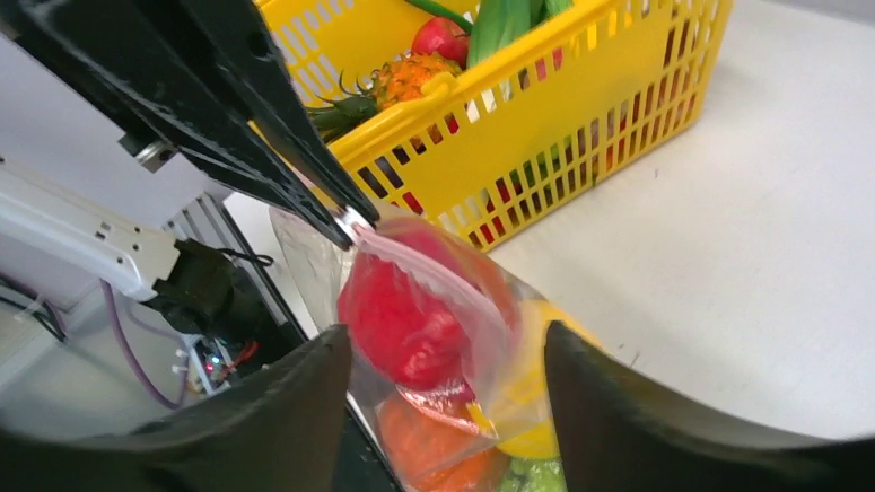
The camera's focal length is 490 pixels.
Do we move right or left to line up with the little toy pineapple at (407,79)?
Easy: left.

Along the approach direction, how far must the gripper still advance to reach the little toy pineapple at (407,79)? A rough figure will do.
0.38 meters.

